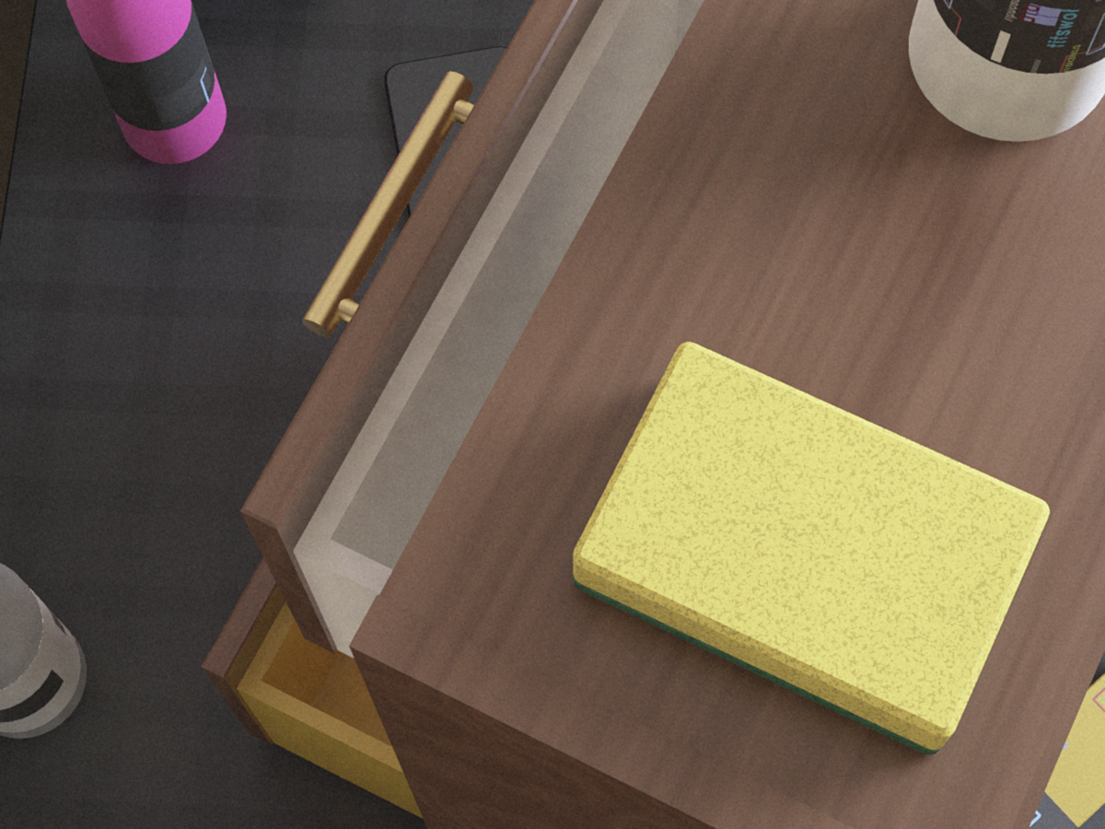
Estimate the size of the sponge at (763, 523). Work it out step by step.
Physical size ≈ 10.6 cm
Opposite edges: (622, 457), (997, 633)
Apparent size = √((997 − 622)² + (633 − 457)²) = 414 px
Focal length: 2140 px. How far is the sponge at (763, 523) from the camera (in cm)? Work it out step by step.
Depth = focal length × physical size / apparent size = 2140 × 10.6 / 414 = 54.8 cm
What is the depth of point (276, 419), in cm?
115.3
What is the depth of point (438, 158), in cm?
119.6
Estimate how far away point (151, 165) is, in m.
1.206
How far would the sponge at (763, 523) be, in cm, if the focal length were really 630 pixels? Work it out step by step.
Depth = focal length × physical size / apparent size = 630 × 10.6 / 414 = 16.1 cm
